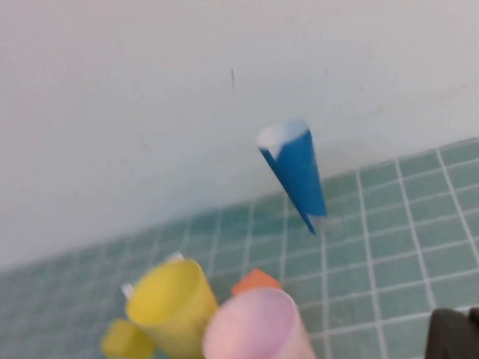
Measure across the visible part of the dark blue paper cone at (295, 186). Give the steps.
Actual size ≈ 11.8 cm
Opposite edges: (280, 124), (305, 223)
Size in the image = √((305 − 280)² + (223 − 124)²) = 102 px
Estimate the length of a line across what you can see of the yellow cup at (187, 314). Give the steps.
Actual size ≈ 6.9 cm
Opposite edges: (157, 346), (211, 290)
Size in the image = √((211 − 157)² + (346 − 290)²) = 78 px
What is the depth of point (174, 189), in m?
0.70
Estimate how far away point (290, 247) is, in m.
0.58
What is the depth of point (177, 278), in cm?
49.8
